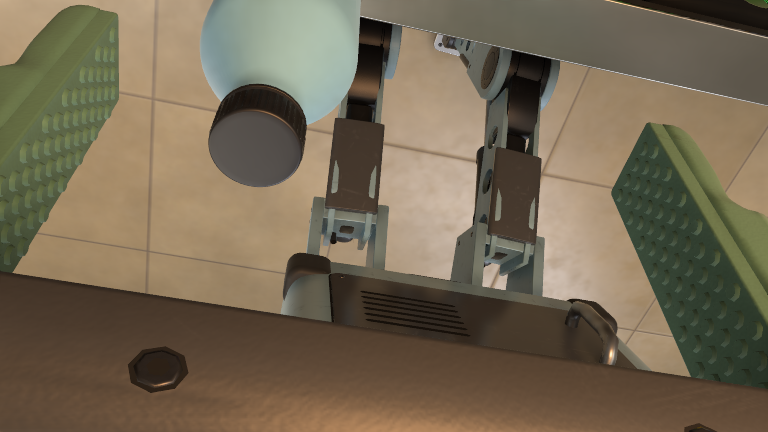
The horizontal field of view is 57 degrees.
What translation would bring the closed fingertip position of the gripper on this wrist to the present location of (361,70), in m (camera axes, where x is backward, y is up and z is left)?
(-0.779, 0.170, 0.030)

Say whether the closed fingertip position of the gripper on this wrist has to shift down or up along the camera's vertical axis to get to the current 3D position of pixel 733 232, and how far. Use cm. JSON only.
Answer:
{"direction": "down", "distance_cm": 2.6}

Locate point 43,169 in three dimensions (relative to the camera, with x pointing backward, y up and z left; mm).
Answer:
(-109, 7, 53)

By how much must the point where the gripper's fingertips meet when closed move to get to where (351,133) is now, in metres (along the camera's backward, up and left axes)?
(-0.743, 0.082, 0.042)

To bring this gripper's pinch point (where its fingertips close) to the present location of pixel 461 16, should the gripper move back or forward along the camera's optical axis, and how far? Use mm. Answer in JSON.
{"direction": "forward", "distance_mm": 323}

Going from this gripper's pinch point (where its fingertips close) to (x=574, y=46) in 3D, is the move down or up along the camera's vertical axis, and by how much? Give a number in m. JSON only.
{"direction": "up", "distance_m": 0.095}

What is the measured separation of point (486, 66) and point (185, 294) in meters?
1.193

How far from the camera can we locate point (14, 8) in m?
1.408

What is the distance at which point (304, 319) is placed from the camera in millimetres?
67

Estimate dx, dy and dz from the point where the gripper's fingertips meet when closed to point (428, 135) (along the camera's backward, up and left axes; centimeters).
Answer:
(-144.7, 16.0, -10.1)

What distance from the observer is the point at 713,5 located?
0.486 meters

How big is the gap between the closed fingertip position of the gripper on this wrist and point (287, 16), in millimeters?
132

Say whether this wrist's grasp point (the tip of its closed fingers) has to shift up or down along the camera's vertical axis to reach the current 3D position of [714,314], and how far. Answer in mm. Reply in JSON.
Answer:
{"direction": "down", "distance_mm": 39}

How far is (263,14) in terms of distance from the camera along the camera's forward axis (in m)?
0.265

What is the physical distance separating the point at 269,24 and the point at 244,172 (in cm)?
6.0

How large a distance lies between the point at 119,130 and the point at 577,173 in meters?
1.059

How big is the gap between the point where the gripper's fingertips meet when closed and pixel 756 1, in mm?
308

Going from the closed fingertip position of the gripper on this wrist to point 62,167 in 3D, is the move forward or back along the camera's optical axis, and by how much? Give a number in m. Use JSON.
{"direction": "back", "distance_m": 0.033}

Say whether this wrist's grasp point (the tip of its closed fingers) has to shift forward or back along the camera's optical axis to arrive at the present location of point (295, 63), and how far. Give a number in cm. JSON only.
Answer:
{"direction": "forward", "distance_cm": 10.9}

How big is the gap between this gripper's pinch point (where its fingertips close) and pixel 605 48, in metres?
0.383
